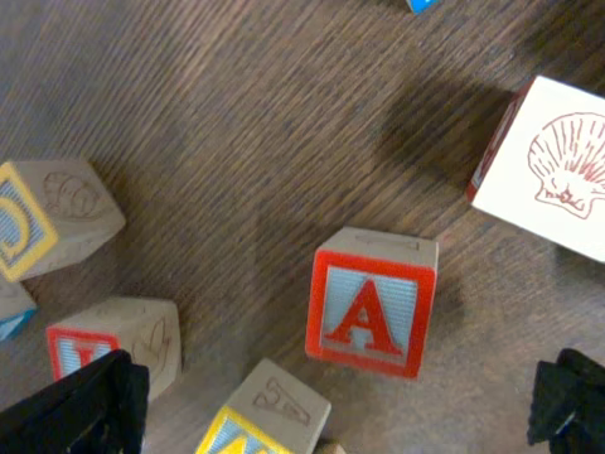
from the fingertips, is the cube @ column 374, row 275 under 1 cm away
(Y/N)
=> N
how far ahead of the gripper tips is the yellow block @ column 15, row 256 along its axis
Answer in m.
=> ~0.046 m
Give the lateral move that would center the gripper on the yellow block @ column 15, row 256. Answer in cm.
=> left by 10.1 cm
